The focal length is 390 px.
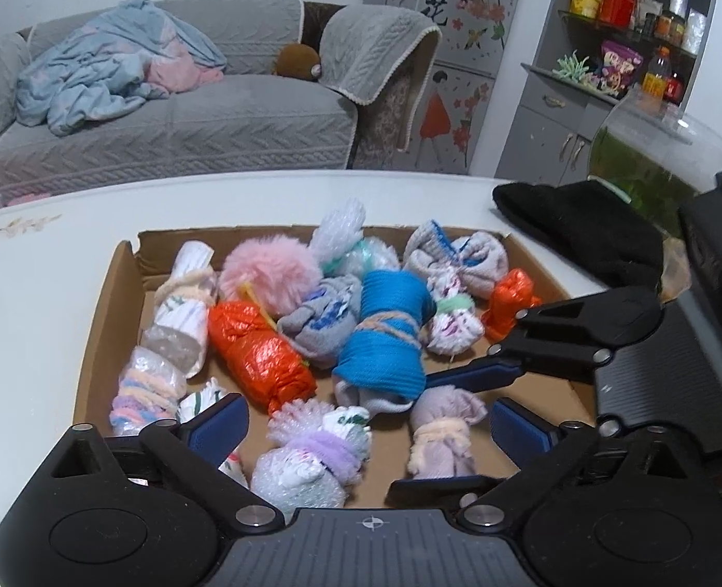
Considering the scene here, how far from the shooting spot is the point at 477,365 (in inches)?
7.93

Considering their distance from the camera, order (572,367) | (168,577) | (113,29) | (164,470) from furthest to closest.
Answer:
1. (113,29)
2. (572,367)
3. (164,470)
4. (168,577)

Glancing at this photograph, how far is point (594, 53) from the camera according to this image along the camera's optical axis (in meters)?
1.095

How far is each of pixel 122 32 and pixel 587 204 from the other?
147.5cm

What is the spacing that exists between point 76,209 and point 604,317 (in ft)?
1.619

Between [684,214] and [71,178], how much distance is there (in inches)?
47.93

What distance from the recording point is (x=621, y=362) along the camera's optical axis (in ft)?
0.460

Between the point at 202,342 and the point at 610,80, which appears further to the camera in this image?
the point at 610,80

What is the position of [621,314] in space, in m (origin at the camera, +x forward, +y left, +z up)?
(0.159, -0.126, -0.009)

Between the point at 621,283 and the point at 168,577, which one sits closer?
the point at 168,577

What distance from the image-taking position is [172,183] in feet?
1.374

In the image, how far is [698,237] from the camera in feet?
0.341

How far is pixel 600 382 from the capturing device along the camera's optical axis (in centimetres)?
14.0

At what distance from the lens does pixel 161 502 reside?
0.184 ft

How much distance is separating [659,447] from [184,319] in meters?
0.225

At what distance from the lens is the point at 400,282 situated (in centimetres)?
23.4

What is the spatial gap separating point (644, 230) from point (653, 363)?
387 millimetres

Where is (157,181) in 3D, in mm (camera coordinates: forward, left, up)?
(419, 250, 140)

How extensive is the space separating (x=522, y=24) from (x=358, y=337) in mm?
1748

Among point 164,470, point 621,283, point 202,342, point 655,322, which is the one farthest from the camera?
point 621,283

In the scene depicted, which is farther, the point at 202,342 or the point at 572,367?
the point at 202,342

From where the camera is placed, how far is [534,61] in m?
1.290

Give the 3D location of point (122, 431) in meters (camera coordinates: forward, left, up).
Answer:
(0.156, 0.117, -0.065)
